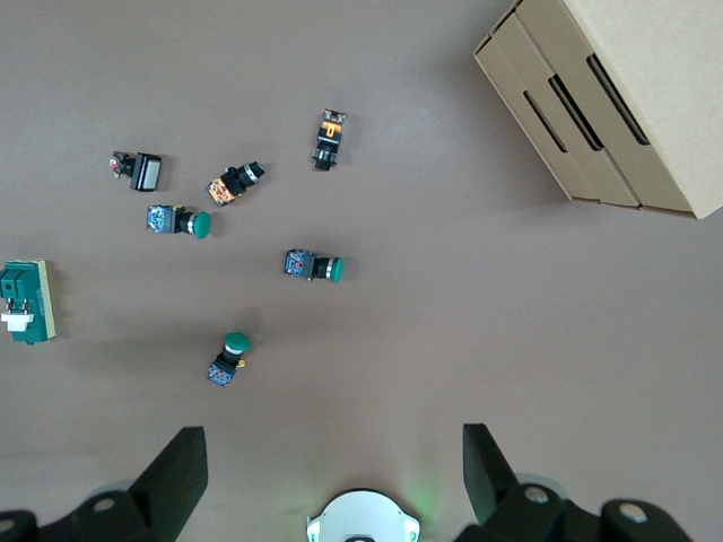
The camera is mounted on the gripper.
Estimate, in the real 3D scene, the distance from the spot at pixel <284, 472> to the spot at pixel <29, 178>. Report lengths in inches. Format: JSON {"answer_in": 23.2}
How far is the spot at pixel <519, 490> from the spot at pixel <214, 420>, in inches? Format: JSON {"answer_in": 26.9}
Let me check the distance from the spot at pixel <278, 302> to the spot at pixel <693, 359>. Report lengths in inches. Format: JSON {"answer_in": 25.1}
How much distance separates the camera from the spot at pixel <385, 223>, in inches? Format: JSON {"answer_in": 24.6}
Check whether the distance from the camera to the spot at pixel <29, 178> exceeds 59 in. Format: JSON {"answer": false}
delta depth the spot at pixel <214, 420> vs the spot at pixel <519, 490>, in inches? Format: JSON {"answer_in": 23.4}
